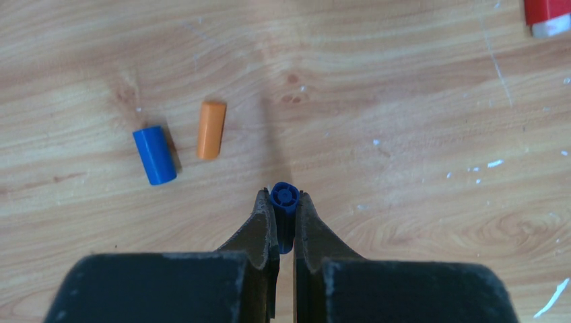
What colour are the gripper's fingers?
Black

which is deeper the dark blue cap near column 284, row 197 or pixel column 443, row 111
Pixel column 443, row 111 is deeper.

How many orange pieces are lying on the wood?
One

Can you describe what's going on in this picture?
A black two-fingered gripper is holding a small dark blue object above a light wooden surface. A blue cylinder and a small orange piece lie on the wood to the left. Part of a red object with a pale end shows in the top right corner.

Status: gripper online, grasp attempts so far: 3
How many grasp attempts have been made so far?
3 attempts

i need the depth for pixel column 518, row 219
A rough figure will do.
Close to 17 cm.

